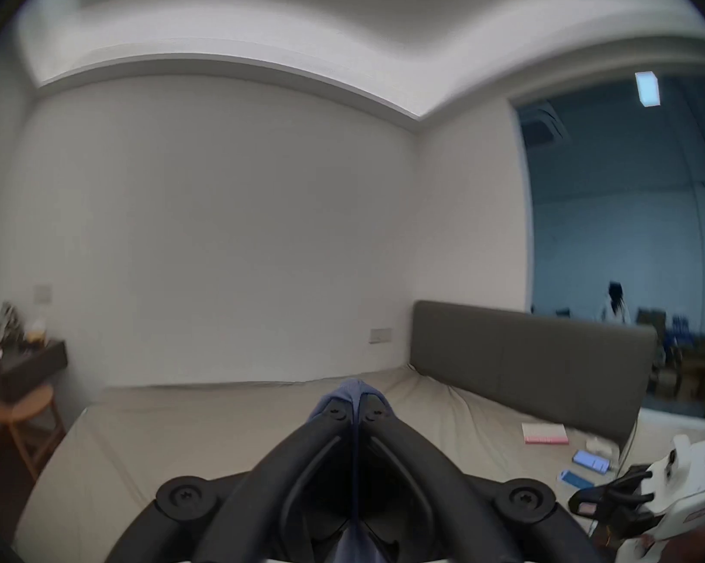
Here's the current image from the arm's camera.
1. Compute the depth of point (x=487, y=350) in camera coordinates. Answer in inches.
45.1 inches, roughly.
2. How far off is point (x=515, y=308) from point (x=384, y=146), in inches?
Around 55.2 inches, point to point.
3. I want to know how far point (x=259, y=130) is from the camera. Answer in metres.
About 1.220 metres from the camera.
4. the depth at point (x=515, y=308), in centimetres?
It's 109.5 centimetres away.
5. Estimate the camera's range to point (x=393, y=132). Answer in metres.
I'd say 1.681 metres.
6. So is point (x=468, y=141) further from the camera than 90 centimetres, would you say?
yes
